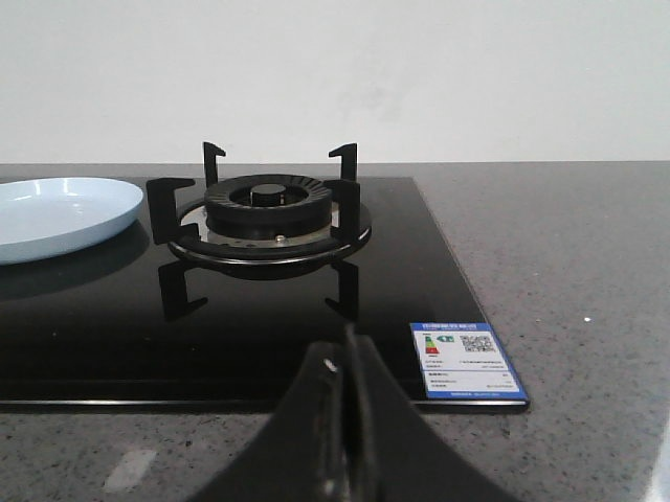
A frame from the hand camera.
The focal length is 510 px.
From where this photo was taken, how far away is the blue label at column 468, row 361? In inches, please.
10.4
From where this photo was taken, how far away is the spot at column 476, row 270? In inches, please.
15.2
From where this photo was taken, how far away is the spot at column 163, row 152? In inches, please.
28.2
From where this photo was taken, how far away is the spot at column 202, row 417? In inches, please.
9.3
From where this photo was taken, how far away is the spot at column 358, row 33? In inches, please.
25.7
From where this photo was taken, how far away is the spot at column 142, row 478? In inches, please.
8.1
